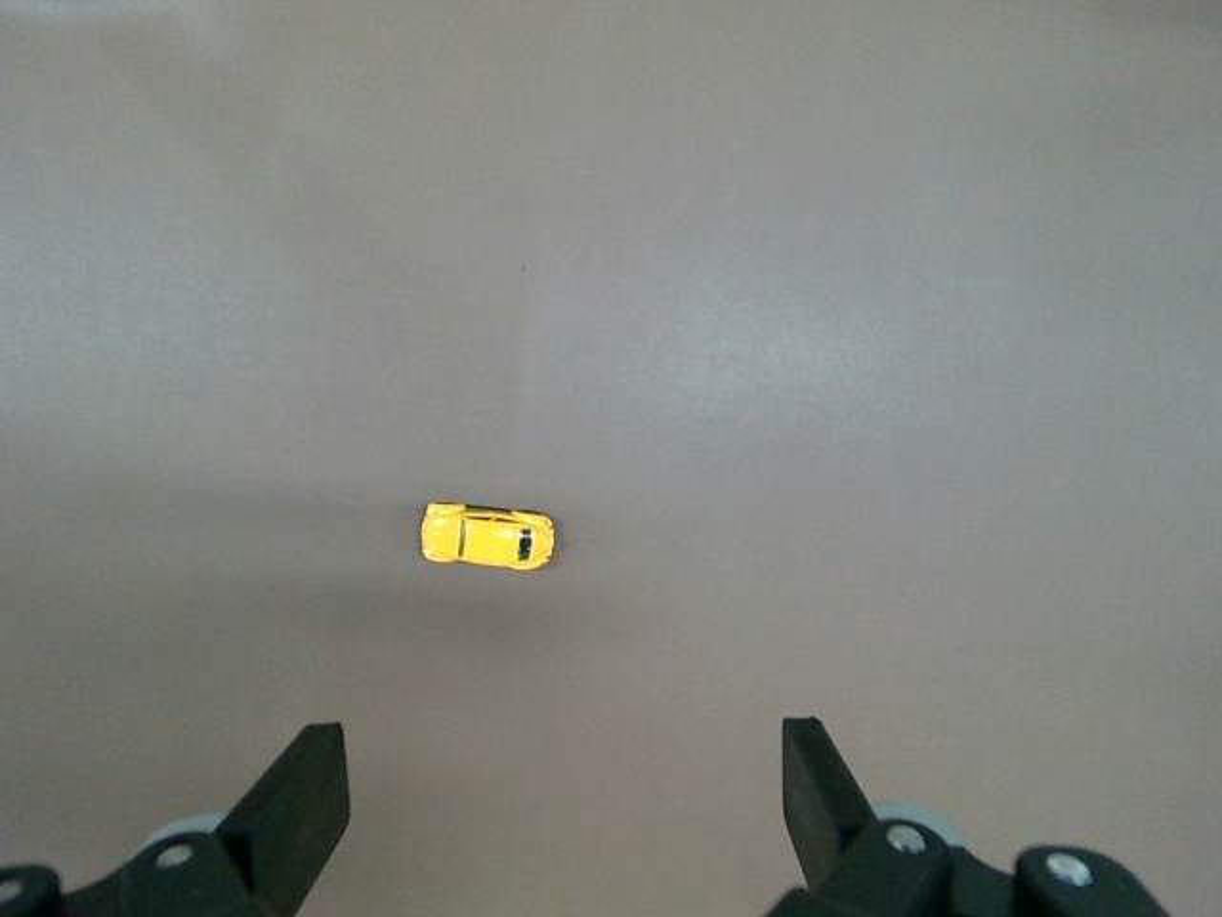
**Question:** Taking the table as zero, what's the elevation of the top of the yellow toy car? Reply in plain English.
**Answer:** Measured up from the table, the highest point of the yellow toy car is at 4.6 centimetres.

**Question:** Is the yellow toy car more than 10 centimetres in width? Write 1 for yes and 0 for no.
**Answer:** 0

